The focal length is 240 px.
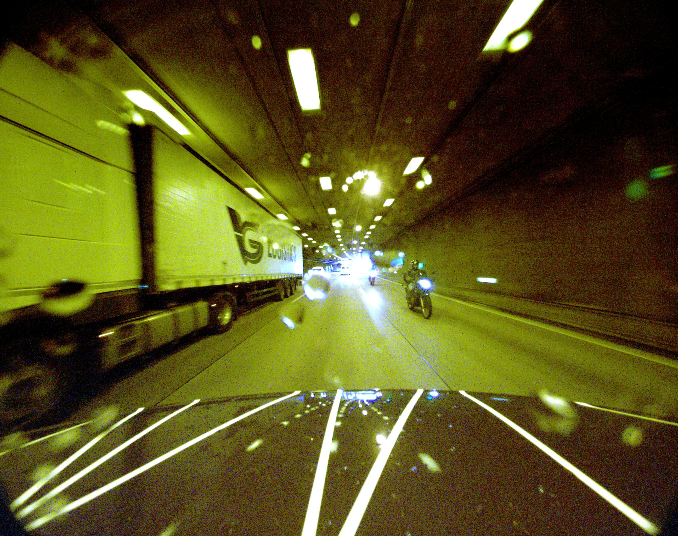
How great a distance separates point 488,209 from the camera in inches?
393

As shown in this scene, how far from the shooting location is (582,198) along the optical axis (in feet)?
20.0

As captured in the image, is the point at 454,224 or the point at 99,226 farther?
the point at 454,224

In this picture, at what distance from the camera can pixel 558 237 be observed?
269 inches

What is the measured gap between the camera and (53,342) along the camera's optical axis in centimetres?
255

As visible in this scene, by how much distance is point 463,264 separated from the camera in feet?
40.8

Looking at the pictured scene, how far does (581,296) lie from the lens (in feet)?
20.7

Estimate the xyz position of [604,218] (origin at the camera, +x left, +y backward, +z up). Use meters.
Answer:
(-6.23, -5.60, 1.22)

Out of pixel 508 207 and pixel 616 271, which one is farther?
pixel 508 207

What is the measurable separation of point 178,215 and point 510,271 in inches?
414

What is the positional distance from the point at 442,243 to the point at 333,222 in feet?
25.8

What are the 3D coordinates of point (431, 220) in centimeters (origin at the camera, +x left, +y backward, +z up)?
(-631, -1642, 348)

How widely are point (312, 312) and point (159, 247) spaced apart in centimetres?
581

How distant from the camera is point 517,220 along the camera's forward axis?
8.41 metres

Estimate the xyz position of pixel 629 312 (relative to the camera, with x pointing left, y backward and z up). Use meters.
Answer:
(-6.38, -5.26, -0.92)

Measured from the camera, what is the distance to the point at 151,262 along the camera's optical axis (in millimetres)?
3765

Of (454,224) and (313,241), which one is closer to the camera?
(454,224)

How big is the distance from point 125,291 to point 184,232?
159 cm

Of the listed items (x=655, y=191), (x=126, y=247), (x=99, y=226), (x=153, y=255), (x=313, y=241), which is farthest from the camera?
(x=313, y=241)

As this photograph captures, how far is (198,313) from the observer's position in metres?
4.95

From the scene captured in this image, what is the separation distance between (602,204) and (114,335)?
986 centimetres

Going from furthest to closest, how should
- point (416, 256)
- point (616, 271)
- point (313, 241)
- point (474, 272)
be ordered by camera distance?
point (313, 241) → point (416, 256) → point (474, 272) → point (616, 271)

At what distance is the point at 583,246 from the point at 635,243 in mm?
1072
